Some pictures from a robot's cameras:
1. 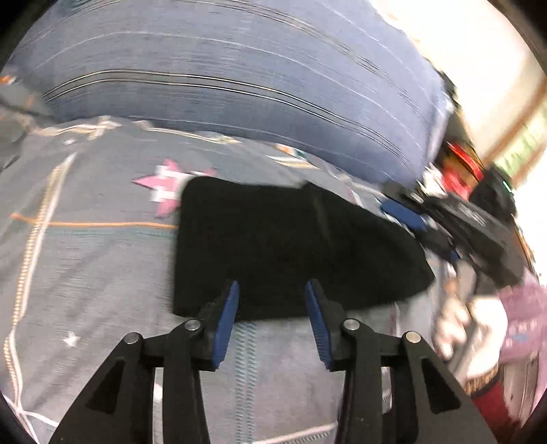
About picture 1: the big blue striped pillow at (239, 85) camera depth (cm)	29.1
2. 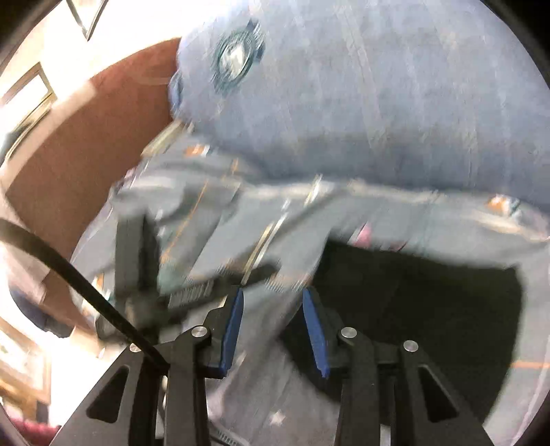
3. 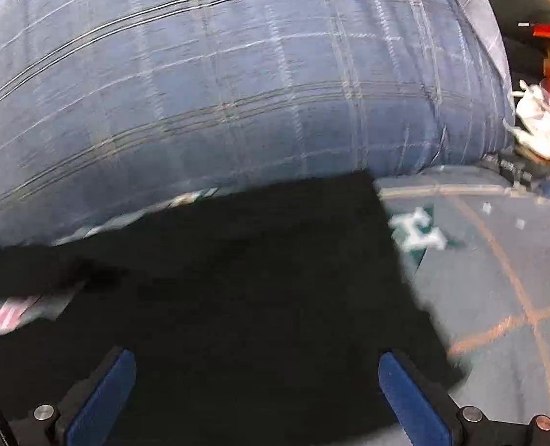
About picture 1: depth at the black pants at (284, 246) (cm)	20.7
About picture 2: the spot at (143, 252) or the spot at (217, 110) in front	spot at (143, 252)
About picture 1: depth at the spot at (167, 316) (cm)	14.2
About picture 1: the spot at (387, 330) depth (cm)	24.1
